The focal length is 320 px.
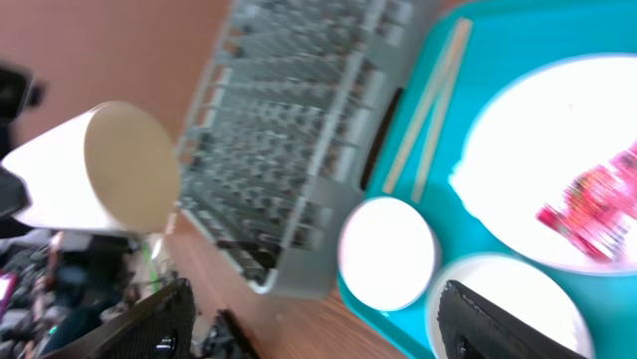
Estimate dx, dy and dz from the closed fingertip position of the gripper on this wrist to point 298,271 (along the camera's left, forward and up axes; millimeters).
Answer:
(22, 313, -83)

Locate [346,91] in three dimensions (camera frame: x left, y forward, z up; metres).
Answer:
(-0.038, 0.388, 0.104)

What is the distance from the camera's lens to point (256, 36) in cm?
73.5

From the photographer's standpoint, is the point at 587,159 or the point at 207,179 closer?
the point at 587,159

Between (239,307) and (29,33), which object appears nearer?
(239,307)

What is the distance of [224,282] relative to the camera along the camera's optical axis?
2.130 ft

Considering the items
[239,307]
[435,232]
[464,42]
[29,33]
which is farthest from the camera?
[29,33]

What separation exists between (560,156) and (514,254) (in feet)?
0.332

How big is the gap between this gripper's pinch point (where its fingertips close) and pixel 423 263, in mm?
255

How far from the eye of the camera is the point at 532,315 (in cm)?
27.4

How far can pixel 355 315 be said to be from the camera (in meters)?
0.415

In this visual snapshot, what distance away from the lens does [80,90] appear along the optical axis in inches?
28.66

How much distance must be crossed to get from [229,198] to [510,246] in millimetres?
521

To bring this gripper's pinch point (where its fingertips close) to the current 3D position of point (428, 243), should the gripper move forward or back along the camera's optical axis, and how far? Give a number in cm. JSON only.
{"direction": "forward", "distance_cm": 22.6}

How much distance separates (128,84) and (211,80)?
0.677 feet

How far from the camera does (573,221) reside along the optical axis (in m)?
0.267

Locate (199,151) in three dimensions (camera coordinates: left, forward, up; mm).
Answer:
(283, 786, 66)

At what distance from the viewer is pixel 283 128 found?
24.00 inches

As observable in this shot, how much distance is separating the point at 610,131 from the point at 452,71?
0.584 feet

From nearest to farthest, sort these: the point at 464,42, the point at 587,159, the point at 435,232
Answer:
the point at 587,159
the point at 435,232
the point at 464,42

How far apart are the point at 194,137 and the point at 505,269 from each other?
0.692 meters

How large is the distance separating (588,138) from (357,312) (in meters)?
0.298

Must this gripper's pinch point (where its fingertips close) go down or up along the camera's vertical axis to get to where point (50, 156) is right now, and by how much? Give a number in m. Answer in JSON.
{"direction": "up", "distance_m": 0.047}

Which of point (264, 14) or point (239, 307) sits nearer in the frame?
point (239, 307)

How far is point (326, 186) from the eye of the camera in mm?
405

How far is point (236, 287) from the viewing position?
0.614m

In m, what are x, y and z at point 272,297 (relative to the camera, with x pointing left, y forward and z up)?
(0.072, 0.536, -0.198)
